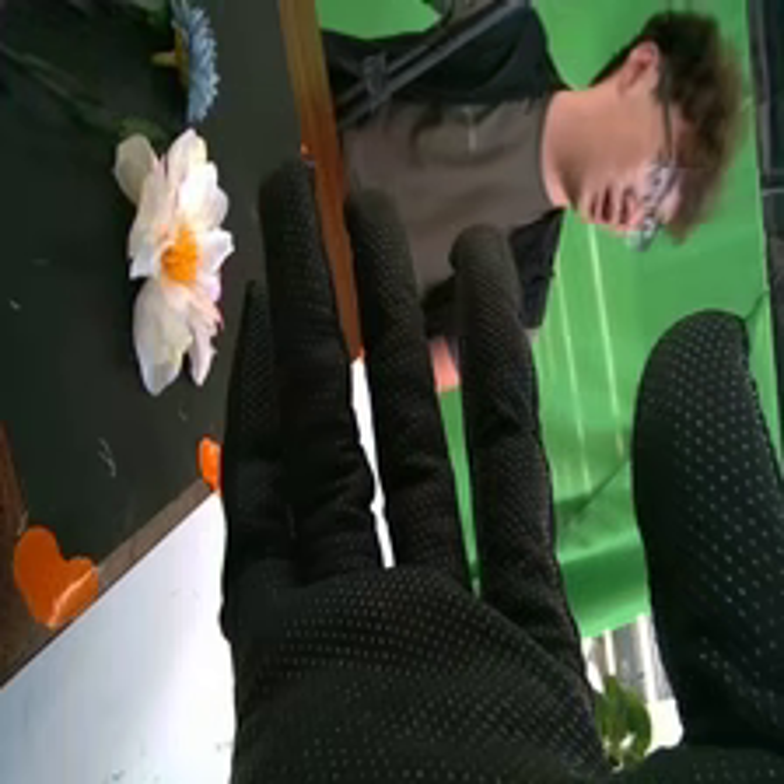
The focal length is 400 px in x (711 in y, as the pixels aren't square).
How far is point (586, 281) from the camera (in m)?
1.392
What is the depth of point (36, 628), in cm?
12.6
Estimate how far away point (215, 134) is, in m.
0.261
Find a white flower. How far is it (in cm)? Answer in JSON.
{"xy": [176, 239], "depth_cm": 17.8}
